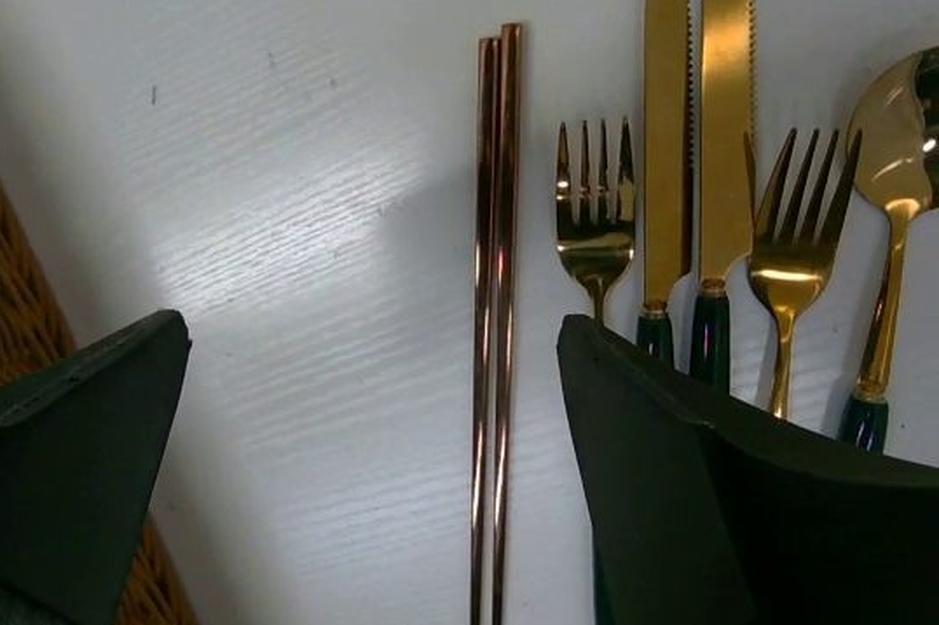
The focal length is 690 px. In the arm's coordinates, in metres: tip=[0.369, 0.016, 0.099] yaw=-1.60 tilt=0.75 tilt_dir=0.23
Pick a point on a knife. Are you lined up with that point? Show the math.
Knife: pixel (726, 171)
Spot straight below the gripper: (441, 261)
Gap right in the image ≈ 0.087 m
Gap up in the image ≈ 0.032 m
Image right, in the arm's axes = (cos(yaw), sin(yaw)) = (cos(-1.60), sin(-1.60)) = (-0.029, -1.000)
Image up, in the arm's axes = (-sin(yaw), cos(yaw)) = (1.000, -0.029)
Move = gap right * image right + gap up * image up = 0.087 * (-0.029, -1.000) + 0.032 * (1.000, -0.029) = (0.029, -0.088) m
Goal = tip + move = (0.369, 0.016) + (0.029, -0.088) = (0.398, -0.072) m
Distance to move = sqrt(0.029^2 + (-0.088)^2) = 0.093 m
Lined up (within 0.02 m)? 0.093 >= 0.02, so no
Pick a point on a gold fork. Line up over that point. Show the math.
Gold fork: pixel (596, 245)
Spot straight below the gripper: (441, 261)
Gap right in the image ≈ 0.050 m
Gap up in the image ≈ 0.007 m
Image right, in the arm's axes = (cos(yaw), sin(yaw)) = (cos(-1.60), sin(-1.60)) = (-0.029, -1.000)
Image up, in the arm's axes = (-sin(yaw), cos(yaw)) = (1.000, -0.029)
Move = gap right * image right + gap up * image up = 0.050 * (-0.029, -1.000) + 0.007 * (1.000, -0.029) = (0.006, -0.050) m
Goal = tip + move = (0.369, 0.016) + (0.006, -0.050) = (0.375, -0.034) m
Distance to move = sqrt(0.006^2 + (-0.050)^2) = 0.050 m
Lined up already (within 0.02 m)? 0.050 >= 0.02, so no
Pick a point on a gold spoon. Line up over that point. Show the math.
Gold spoon: pixel (897, 110)
Spot straight below the gripper: (441, 261)
Gap right in the image ≈ 0.127 m
Gap up in the image ≈ 0.049 m
Image right, in the arm's axes = (cos(yaw), sin(yaw)) = (cos(-1.60), sin(-1.60)) = (-0.029, -1.000)
Image up, in the arm's axes = (-sin(yaw), cos(yaw)) = (1.000, -0.029)
Move = gap right * image right + gap up * image up = 0.127 * (-0.029, -1.000) + 0.049 * (1.000, -0.029) = (0.045, -0.128) m
Goal = tip + move = (0.369, 0.016) + (0.045, -0.128) = (0.414, -0.112) m
Distance to move = sqrt(0.045^2 + (-0.128)^2) = 0.136 m
Lined up already (within 0.02 m)? 0.136 >= 0.02, so no
